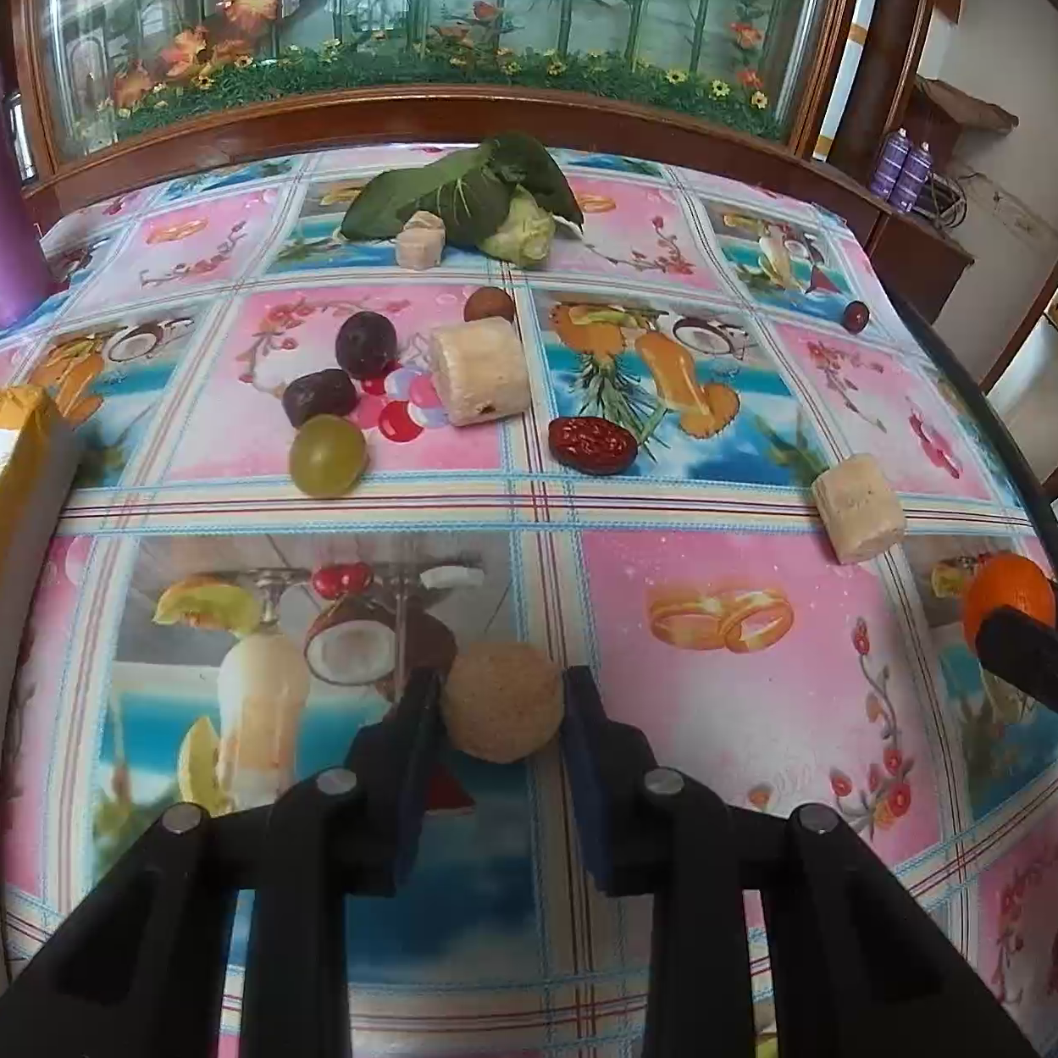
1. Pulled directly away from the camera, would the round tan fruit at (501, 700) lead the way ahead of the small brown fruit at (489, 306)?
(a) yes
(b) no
b
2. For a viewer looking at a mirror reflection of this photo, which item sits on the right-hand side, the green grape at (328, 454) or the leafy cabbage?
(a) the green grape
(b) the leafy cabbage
a
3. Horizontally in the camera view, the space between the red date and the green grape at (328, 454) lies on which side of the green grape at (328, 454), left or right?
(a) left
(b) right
b
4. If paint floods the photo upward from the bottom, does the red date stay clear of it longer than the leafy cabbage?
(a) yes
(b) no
b
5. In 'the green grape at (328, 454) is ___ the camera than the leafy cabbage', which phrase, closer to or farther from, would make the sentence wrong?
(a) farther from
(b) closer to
a
